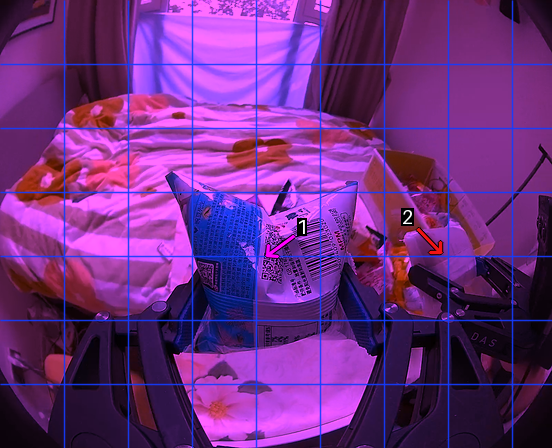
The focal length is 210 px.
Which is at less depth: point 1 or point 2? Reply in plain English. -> For point 1 versus point 2, closer to the camera is point 1.
